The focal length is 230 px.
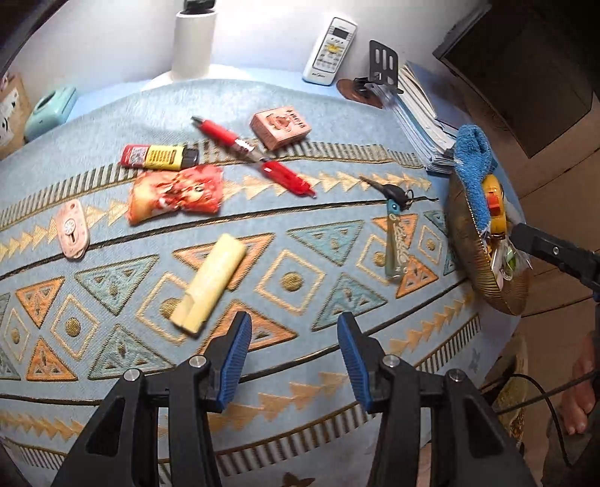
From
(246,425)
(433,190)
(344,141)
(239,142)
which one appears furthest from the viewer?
(433,190)

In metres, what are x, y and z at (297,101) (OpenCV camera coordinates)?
(0.004, -0.210, 0.259)

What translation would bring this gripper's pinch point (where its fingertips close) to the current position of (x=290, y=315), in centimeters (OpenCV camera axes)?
(-0.3, 1.2, 5.2)

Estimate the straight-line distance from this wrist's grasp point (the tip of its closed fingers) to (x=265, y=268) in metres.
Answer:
0.07

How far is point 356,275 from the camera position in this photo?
0.21 meters

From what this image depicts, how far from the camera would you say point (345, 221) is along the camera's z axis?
0.747 ft

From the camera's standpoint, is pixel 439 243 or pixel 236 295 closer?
pixel 236 295

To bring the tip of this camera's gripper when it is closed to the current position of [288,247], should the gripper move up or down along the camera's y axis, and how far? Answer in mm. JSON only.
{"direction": "up", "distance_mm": 44}

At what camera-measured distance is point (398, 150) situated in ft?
1.00

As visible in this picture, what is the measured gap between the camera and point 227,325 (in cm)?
16.5

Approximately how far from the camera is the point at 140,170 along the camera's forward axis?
0.17 m

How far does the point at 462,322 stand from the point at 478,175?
0.20 meters

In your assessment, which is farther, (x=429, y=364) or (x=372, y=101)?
(x=372, y=101)

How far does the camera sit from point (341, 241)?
21.9cm

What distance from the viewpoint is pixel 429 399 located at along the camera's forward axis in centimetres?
6.2

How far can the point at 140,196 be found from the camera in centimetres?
15.0

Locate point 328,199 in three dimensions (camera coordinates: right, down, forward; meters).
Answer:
(0.035, -0.059, 0.228)

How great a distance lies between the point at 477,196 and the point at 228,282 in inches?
10.60

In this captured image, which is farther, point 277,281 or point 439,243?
point 439,243

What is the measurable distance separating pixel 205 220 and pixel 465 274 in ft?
1.16

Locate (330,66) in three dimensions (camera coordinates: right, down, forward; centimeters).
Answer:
(5.8, -30.3, 26.9)

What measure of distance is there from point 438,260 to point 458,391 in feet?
0.82

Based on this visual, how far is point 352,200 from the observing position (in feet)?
0.78

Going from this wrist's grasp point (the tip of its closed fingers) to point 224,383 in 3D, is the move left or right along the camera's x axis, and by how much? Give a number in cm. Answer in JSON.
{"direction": "left", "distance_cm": 2.5}

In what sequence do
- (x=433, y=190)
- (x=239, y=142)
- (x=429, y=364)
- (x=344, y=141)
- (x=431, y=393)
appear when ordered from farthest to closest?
(x=433, y=190)
(x=344, y=141)
(x=429, y=364)
(x=239, y=142)
(x=431, y=393)

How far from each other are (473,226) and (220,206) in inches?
10.56

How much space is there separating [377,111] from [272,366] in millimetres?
400
